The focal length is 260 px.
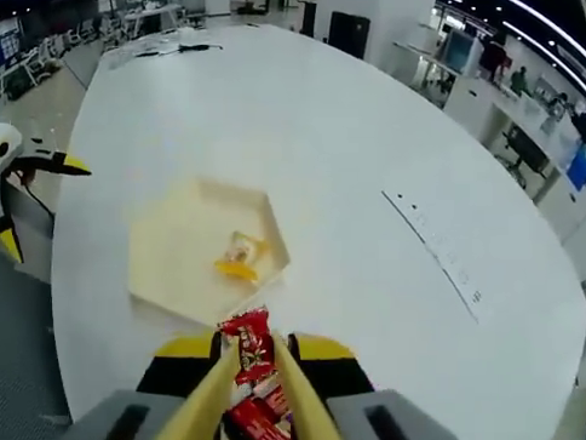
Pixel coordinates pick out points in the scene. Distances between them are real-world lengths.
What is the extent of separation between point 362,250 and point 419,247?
10.9 centimetres

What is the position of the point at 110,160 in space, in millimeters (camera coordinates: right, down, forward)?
(-364, -124, 411)

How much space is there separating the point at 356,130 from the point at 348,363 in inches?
22.68

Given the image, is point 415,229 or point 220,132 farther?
point 220,132

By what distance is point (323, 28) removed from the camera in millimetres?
2533

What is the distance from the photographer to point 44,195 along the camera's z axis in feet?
1.008

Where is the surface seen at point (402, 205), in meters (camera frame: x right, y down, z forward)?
(0.202, -0.026, 0.438)

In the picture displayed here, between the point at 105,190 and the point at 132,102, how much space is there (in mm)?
370

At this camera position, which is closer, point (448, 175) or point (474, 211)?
point (474, 211)

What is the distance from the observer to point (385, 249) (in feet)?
1.225

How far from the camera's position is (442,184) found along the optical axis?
50.2 cm

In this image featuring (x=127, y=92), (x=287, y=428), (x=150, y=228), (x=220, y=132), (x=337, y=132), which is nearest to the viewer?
(x=287, y=428)

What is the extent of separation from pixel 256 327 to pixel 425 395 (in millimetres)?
284

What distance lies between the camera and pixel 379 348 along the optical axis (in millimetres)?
279

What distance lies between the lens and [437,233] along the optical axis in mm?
410

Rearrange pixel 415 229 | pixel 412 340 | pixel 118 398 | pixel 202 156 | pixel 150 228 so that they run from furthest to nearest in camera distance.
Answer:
1. pixel 202 156
2. pixel 415 229
3. pixel 150 228
4. pixel 412 340
5. pixel 118 398

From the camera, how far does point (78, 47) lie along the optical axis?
0.697m

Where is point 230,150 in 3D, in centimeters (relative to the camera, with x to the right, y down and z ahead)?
(-11.6, -13.2, 46.2)

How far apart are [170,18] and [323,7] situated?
337.7 cm

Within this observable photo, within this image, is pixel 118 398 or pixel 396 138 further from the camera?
pixel 396 138

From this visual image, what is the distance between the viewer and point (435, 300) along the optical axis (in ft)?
1.082

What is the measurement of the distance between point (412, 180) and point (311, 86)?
1.412 ft

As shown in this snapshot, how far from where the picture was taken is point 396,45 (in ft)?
6.617
